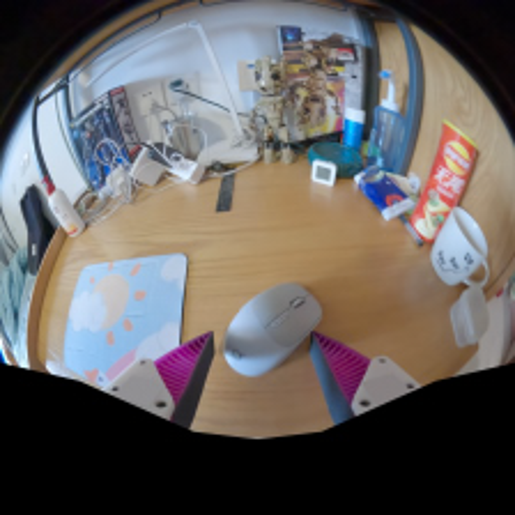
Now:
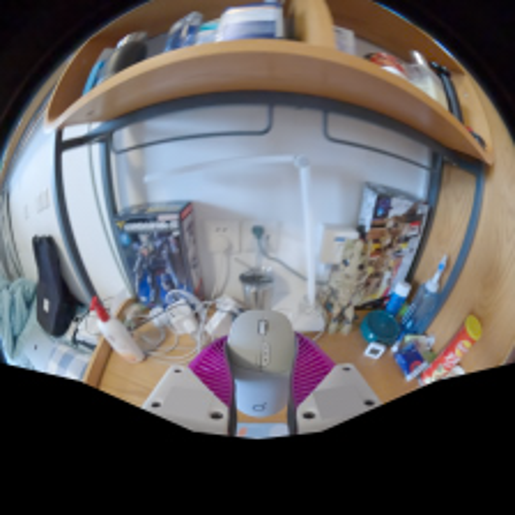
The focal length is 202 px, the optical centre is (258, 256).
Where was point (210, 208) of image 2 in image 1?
[137, 83]
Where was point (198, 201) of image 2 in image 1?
[129, 82]
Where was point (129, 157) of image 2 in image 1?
[81, 83]
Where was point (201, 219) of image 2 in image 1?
[131, 94]
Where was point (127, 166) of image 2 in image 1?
[79, 87]
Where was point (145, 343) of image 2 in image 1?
[88, 214]
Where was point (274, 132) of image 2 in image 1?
[181, 21]
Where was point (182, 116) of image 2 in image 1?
out of view
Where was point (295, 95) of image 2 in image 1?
out of view
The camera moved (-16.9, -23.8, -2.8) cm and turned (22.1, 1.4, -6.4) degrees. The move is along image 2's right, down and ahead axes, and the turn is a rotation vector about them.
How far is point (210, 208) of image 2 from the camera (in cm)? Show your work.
Same point in image 1: (137, 83)
Lens distortion: too large to triangulate
Depth by eye ~ 46.4 cm
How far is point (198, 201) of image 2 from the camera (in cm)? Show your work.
Same point in image 1: (129, 82)
Lens distortion: too large to triangulate
Depth by eye ~ 45.5 cm
